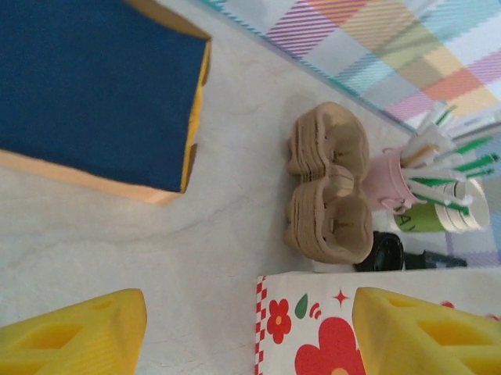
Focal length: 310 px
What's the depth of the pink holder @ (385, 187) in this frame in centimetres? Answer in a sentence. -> The camera is 46.2 centimetres from the pink holder @ (385, 187).
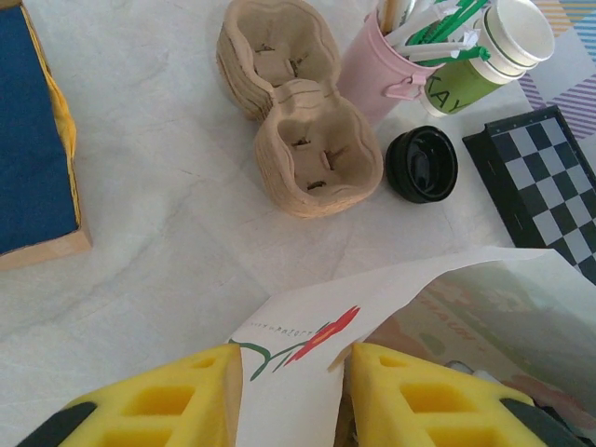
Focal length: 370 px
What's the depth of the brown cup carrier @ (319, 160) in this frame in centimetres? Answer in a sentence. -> The camera is 37.3 centimetres from the brown cup carrier @ (319, 160).
